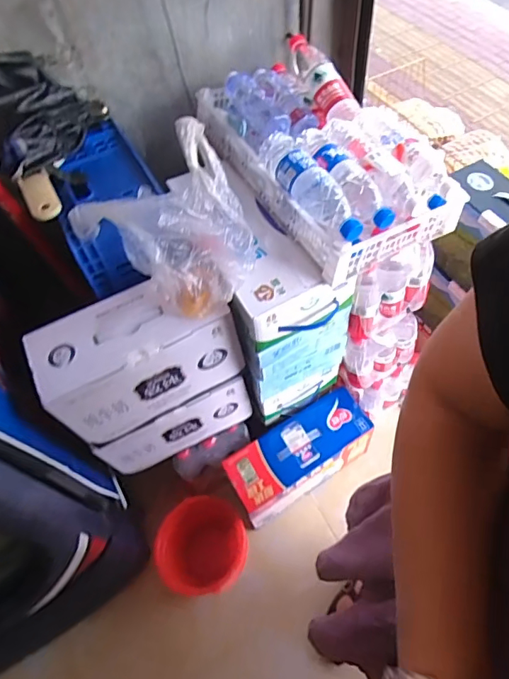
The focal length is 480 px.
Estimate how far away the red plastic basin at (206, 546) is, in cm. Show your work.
Edges: (201, 494), (200, 596)
Physical size ≈ 21.7 cm
Size in pixels = √((201 − 200)² + (596 − 494)²) = 102 px
Distance from the camera = focal length × physical size / size in pixels = 480 × 21.7 / 102 = 102.1 cm
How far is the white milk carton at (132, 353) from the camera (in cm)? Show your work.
Edges: (39, 401), (229, 313)
Physical size ≈ 35.1 cm
Size in pixels = √((229 − 39)² + (401 − 313)²) = 209 px
Distance from the camera = focal length × physical size / size in pixels = 480 × 35.1 / 209 = 80.6 cm
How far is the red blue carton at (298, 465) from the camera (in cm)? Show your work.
Edges: (236, 497), (361, 408)
Physical size ≈ 36.1 cm
Size in pixels = √((361 − 236)² + (497 − 408)²) = 153 px
Distance from the camera = focal length × physical size / size in pixels = 480 × 36.1 / 153 = 113.3 cm
